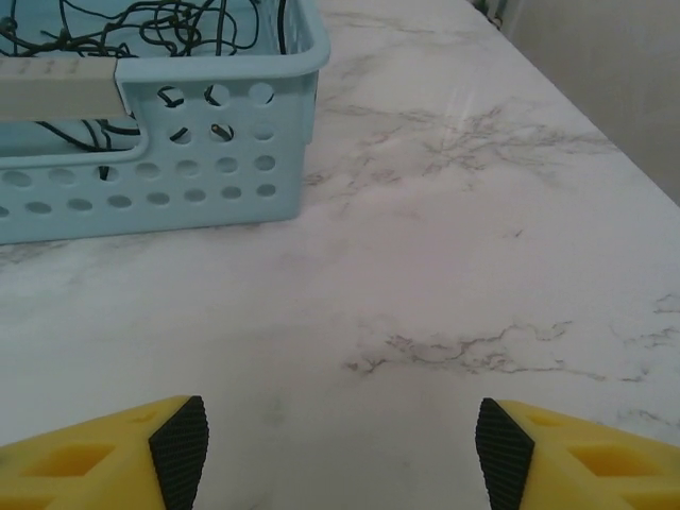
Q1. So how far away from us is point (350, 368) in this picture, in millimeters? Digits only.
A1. 157

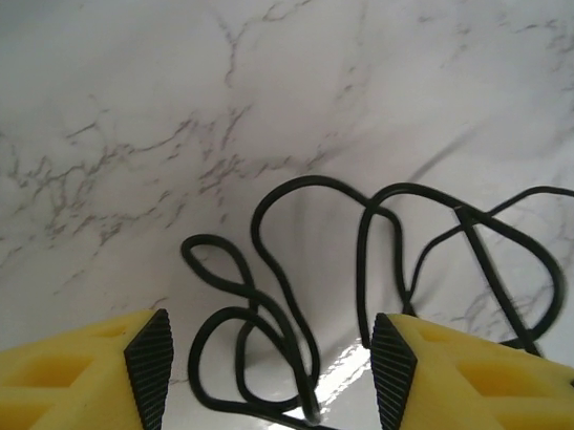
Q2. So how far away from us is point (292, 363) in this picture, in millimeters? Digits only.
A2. 119

